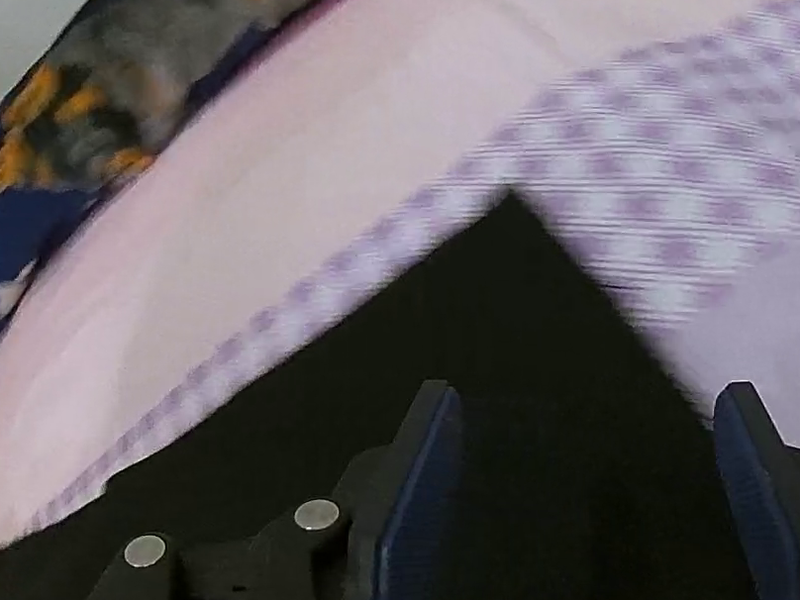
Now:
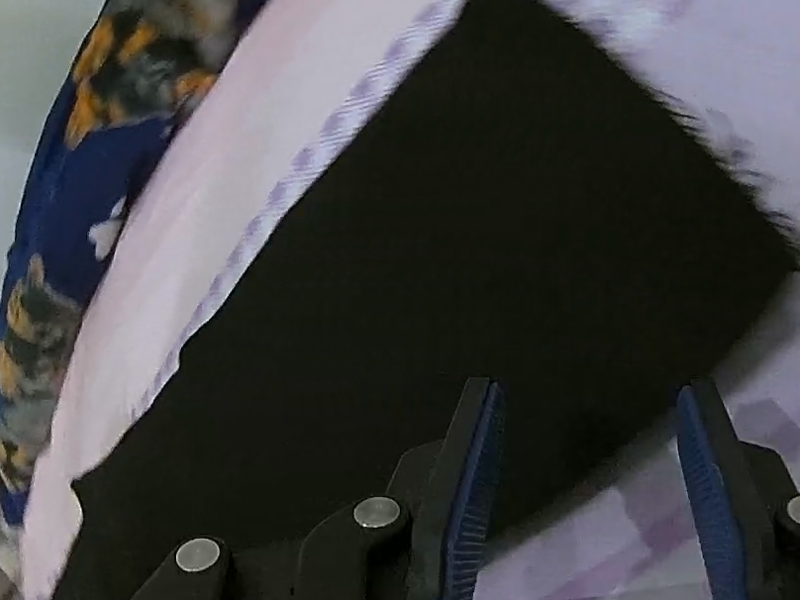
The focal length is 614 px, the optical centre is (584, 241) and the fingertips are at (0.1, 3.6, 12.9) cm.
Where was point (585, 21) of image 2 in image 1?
[609, 278]
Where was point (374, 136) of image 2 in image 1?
[359, 334]
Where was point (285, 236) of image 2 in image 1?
[244, 409]
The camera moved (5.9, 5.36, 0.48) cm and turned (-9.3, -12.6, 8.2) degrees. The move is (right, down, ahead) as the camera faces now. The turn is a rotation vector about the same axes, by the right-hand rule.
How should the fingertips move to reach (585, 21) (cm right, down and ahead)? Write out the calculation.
Match in image 1: (609, 278)
Lens distortion: small
Without the rotation = (609, 278) rotated by (9.3, 12.6, -8.2) degrees = (746, 163)
Shift in x = 746 - 585 = 161 px
Pixels from centre = 746 - 584 = 162 px
Depth = (focal length * move right - pixels from centre * move ahead) / shift = (614 * 5.9 - 162 * 0.48) / 161 = (3622.6 - 77.76) / 161 = 3544.84 / 161 = 22.0 cm
Right of the camera ~ 0.0 cm
Down from the camera ~ -8.3 cm
From the fingertips = (right, down, depth) - fingertips = (0.0, -8.3, 22.0) - (0.1, 3.6, 12.9) = (-0.1, -11.9, 9.1) cm
If I closed now, would that point be between the fingertips? no
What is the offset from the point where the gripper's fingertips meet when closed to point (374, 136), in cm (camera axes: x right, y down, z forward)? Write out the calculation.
Match in image 1: (359, 334)
Lens distortion: small
Without the rotation = (359, 334) rotated by (9.3, 12.6, -8.2) degrees = (512, 251)
Shift in x = 512 - 374 = 138 px
Pixels from centre = 512 - 584 = -72 px
Depth = (focal length * move right - pixels from centre * move ahead) / shift = (614 * 5.9 - (-72) * 0.48) / 138 = (3622.6 - (-34.56)) / 138 = 3657.16 / 138 = 26.5 cm
Right of the camera ~ -9.5 cm
Down from the camera ~ -4.8 cm
From the fingertips = (right, down, depth) - fingertips = (-9.5, -4.8, 26.5) - (0.1, 3.6, 12.9) = (-9.6, -8.4, 13.6) cm
If I closed now, would that point be between the fingertips? no
